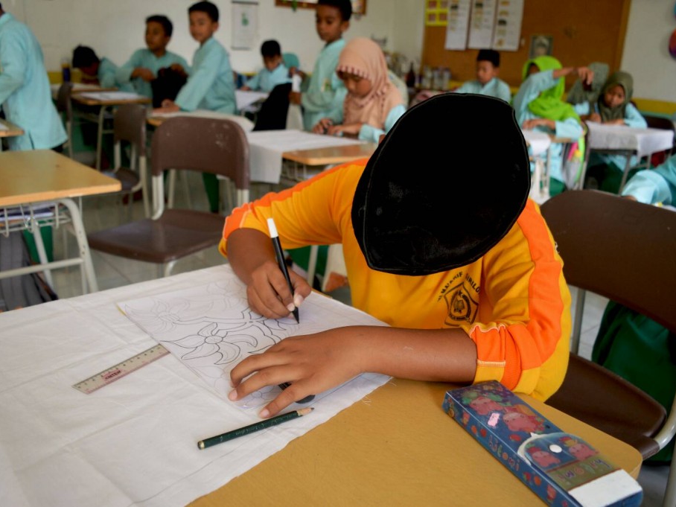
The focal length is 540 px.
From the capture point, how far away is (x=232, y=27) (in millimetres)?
6281

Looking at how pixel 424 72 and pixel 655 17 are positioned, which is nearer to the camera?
pixel 655 17

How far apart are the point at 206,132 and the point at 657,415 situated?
5.90 ft

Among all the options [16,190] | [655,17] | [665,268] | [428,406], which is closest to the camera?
[428,406]

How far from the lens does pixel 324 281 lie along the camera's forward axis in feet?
7.70

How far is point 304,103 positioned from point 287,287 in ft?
10.2

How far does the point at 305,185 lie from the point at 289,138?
6.03 feet

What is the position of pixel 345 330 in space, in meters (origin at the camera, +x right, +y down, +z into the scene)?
(0.01, 0.10, 0.69)

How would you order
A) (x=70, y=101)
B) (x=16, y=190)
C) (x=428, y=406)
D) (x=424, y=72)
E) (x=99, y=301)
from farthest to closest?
(x=424, y=72) → (x=70, y=101) → (x=16, y=190) → (x=99, y=301) → (x=428, y=406)

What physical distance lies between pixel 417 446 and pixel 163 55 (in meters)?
5.45

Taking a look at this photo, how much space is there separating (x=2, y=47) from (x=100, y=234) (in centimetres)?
159

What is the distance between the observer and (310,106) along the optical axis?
371 centimetres

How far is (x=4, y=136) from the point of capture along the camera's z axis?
2.77 metres

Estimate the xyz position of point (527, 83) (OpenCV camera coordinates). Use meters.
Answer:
(1.59, -1.43, 4.55)

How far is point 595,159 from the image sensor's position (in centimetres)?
467

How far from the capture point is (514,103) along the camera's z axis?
4758mm

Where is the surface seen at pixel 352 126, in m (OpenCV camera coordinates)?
(0.08, -0.71, 3.03)

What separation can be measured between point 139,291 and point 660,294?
992 millimetres

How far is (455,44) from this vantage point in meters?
7.10

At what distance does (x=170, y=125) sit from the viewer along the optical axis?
222cm

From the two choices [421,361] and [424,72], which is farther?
[424,72]

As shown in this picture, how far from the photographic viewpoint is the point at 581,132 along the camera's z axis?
401 centimetres

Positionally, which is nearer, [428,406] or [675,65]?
[428,406]
